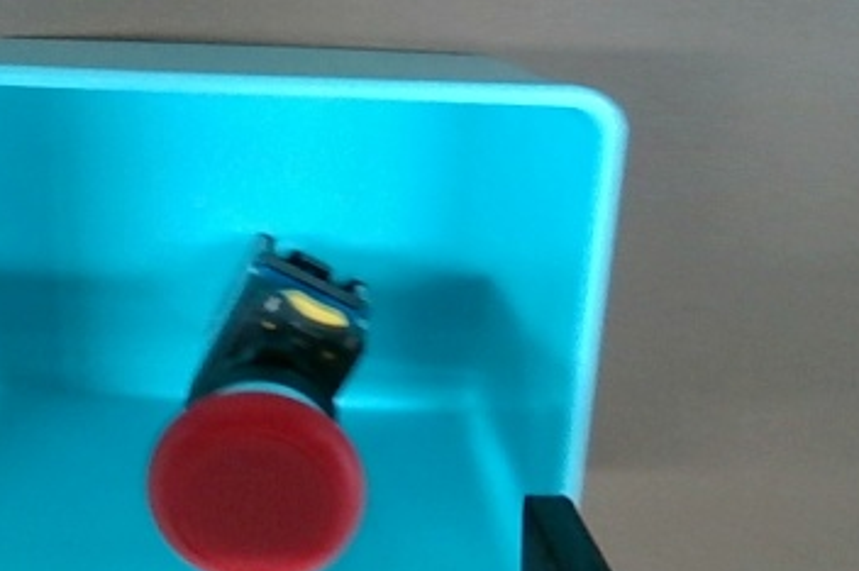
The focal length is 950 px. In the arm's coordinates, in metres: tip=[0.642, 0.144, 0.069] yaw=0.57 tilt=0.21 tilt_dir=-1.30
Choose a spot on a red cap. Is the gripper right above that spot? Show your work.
Red cap: at (255, 472)
Spot straight below the gripper: (249, 515)
Gap right in the image ≈ 0.001 m
Gap up in the image ≈ 0.009 m
Image right, in the arm's axes = (cos(yaw), sin(yaw)) = (cos(0.57), sin(0.57)) = (0.842, 0.540)
Image up, in the arm's axes = (-sin(yaw), cos(yaw)) = (-0.540, 0.842)
Move = gap right × image right + gap up × image up = 0.001 × (0.842, 0.540) + 0.009 × (-0.540, 0.842) = (-0.004, 0.008) m
Goal = tip + move = (0.642, 0.144) + (-0.004, 0.008) = (0.638, 0.152) m
Distance to move = √((-0.004)² + 0.008²) = 0.009 m
Lined up (within 0.02 m)? 0.009 < 0.02, so yes
